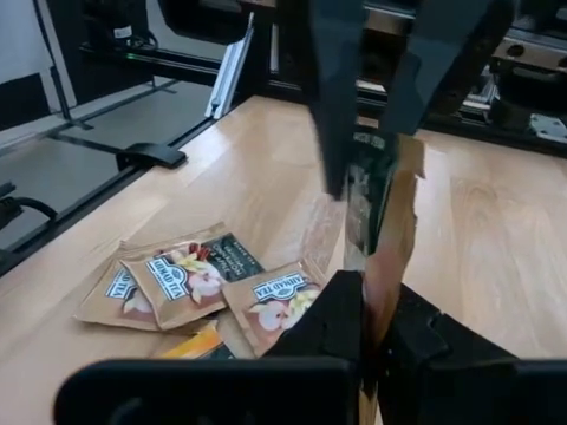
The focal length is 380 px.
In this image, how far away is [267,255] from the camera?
27.4 cm

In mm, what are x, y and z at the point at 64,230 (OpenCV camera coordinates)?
(-152, 13, 283)

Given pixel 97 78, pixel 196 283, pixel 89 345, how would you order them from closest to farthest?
pixel 89 345 < pixel 196 283 < pixel 97 78

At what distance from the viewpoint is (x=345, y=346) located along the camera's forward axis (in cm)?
6.1

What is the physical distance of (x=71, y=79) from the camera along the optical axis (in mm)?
2455

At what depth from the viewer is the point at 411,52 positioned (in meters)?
0.118

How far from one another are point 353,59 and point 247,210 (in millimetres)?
213

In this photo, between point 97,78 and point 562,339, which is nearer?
point 562,339

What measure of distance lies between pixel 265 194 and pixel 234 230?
0.188 feet

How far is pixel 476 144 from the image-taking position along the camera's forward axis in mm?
476

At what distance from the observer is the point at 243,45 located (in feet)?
1.643

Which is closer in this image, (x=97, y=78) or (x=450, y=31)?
(x=450, y=31)

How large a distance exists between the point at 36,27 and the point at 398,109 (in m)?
2.635

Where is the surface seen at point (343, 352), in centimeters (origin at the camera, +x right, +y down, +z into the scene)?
(1.0, 2.2, 6.0)

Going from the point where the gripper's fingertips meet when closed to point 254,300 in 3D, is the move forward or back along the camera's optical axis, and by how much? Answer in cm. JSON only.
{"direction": "forward", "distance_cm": 12.6}

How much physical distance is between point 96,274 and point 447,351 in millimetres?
240

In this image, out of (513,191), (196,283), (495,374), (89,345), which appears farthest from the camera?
(513,191)

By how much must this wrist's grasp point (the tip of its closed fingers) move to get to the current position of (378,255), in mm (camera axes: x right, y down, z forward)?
(-1, -10, -26)

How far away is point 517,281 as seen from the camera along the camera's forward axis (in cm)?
26.7

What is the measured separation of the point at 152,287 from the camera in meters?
0.228

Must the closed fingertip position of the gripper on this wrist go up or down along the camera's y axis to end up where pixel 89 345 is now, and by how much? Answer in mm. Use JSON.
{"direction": "down", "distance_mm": 50}

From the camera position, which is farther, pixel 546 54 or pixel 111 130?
pixel 111 130

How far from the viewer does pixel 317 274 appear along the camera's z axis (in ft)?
0.857

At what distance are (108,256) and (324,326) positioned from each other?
0.231m

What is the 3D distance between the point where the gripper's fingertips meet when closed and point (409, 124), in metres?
0.049

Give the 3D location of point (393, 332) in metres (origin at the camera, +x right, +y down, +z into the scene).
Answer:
(0.021, 0.023, 0.071)
